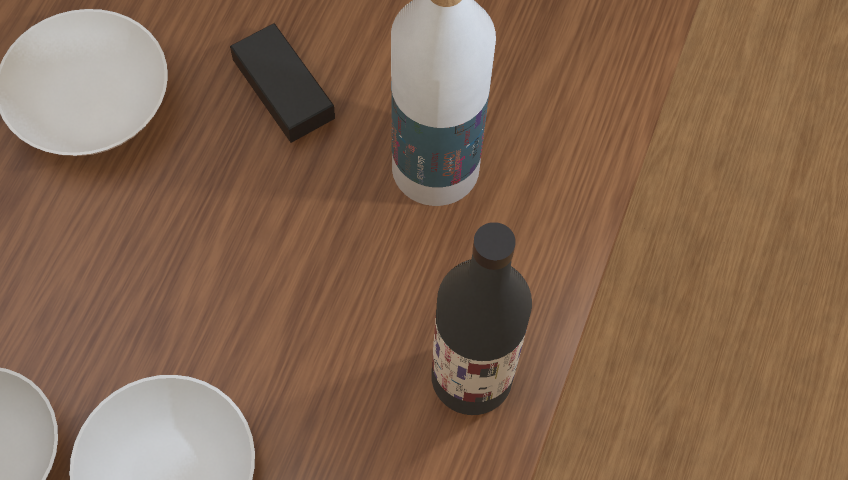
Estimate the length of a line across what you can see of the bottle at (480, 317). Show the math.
Real size: about 7.3 cm
Opposite edges: (436, 306), (525, 330)
Apparent size = sqrt((525 - 436)^2 + (330 - 306)^2) = 92 px
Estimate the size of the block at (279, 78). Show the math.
Real size: about 12.1 cm
Opposite edges: (250, 35), (315, 129)
Apparent size = sqrt((315 - 250)^2 + (129 - 35)^2) = 114 px
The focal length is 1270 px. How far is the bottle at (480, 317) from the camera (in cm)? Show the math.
Distance = focal length * real size / apparent size = 1270 * 7.3 / 92 = 100.8 cm
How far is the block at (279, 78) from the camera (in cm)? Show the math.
Distance = focal length * real size / apparent size = 1270 * 12.1 / 114 = 134.8 cm
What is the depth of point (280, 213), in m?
1.25
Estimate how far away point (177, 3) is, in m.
1.35
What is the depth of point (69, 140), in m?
1.27
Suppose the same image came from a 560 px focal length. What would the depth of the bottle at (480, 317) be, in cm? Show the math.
Distance = focal length * real size / apparent size = 560 * 7.3 / 92 = 44.4 cm
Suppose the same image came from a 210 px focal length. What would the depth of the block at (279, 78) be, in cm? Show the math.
Distance = focal length * real size / apparent size = 210 * 12.1 / 114 = 22.3 cm
